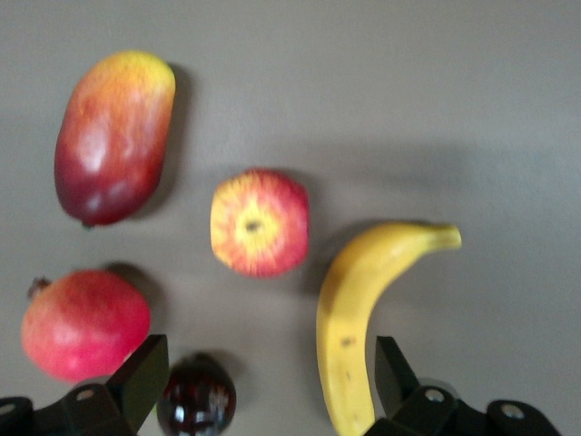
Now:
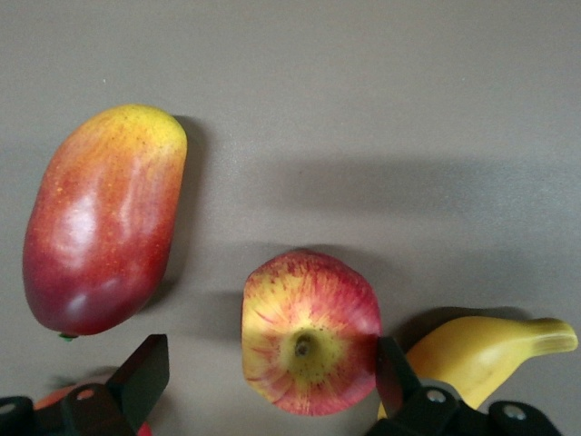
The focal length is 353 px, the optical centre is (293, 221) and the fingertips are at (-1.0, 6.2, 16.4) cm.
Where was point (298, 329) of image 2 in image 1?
[248, 212]
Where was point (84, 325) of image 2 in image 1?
[100, 216]
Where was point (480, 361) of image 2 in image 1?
[387, 250]
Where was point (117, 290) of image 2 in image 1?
[123, 189]
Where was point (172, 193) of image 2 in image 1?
[164, 120]
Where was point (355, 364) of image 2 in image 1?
[287, 238]
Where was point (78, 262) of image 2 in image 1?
[96, 166]
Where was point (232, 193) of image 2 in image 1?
[211, 126]
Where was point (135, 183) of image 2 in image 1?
[137, 110]
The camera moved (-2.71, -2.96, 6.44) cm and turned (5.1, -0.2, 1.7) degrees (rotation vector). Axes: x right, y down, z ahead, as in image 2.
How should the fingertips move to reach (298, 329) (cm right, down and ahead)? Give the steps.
In image 1: (248, 212)
Lens distortion: small
Without the rotation = (248, 212) rotated by (-5.1, 0.2, -1.7) degrees = (249, 245)
Disparity in y = 245 - 329 = -84 px
Pixels from centre = 245 - 221 = 24 px
Depth = (focal length * move down - pixels from centre * move ahead) / disparity = (353 * (-2.96) - 24 * 6.44) / (-84) = (-1044.88 - 154.56) / (-84) = -1199.44 / (-84) = 14.3 cm
Right of the camera = (x - centre x) * depth / focal length = (298 - 293) * 14.3 / 353 = 0.2 cm
Down from the camera = (y - centre y) * depth / focal length = (329 - 221) * 14.3 / 353 = 4.4 cm
From the fingertips = (right, down, depth) - fingertips = (0.2, 4.4, 14.3) - (-1.0, 6.2, 16.4) = (1.2, -1.8, -2.1) cm
Is that point where the fingertips would close? no
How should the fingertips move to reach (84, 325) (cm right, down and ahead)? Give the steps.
In image 1: (100, 216)
Lens distortion: small
Without the rotation = (100, 216) rotated by (-5.1, 0.2, -1.7) degrees = (101, 253)
Disparity in y = 253 - 325 = -72 px
Pixels from centre = 253 - 221 = 32 px
Depth = (focal length * move down - pixels from centre * move ahead) / disparity = (353 * (-2.96) - 32 * 6.44) / (-72) = (-1044.88 - 206.08) / (-72) = -1250.96 / (-72) = 17.4 cm
Right of the camera = (x - centre x) * depth / focal length = (84 - 293) * 17.4 / 353 = -10.3 cm
Down from the camera = (y - centre y) * depth / focal length = (325 - 221) * 17.4 / 353 = 5.1 cm
From the fingertips = (right, down, depth) - fingertips = (-10.3, 5.1, 17.4) - (-1.0, 6.2, 16.4) = (-9.3, -1.1, 1.0) cm
Is that point where the fingertips would close? no
